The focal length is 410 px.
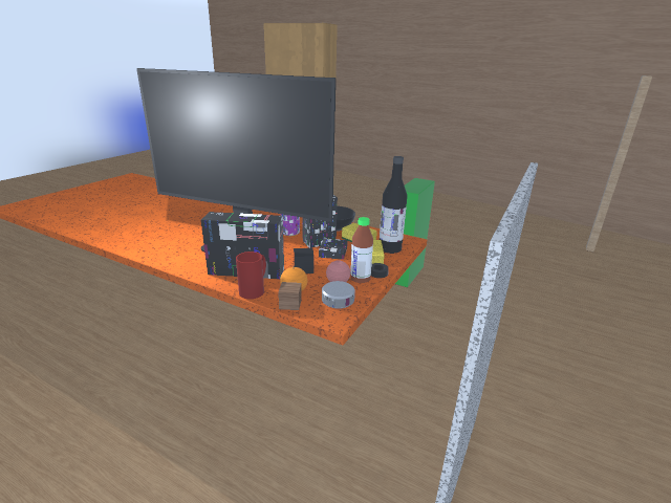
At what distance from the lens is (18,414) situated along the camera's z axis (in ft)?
5.276

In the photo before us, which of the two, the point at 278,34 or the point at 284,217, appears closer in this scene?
the point at 284,217

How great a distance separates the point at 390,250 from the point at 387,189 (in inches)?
7.87

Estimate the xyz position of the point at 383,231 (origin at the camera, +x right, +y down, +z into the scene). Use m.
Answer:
(0.151, -0.065, 1.302)

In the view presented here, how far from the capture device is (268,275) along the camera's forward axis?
1148 millimetres

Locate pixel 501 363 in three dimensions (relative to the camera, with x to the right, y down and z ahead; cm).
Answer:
(79.0, 53.1, 195.0)

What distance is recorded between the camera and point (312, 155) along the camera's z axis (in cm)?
111.5

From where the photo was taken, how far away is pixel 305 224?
1333 millimetres

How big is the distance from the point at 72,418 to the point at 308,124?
4.802ft

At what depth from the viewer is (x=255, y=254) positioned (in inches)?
42.01

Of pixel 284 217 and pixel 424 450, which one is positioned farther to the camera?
pixel 424 450

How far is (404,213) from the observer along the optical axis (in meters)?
1.274

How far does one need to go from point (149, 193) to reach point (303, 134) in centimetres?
100.9

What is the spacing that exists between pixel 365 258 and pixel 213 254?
0.419m

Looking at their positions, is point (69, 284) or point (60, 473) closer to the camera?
point (60, 473)

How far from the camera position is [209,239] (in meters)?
1.114

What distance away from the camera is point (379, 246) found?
1.274 m
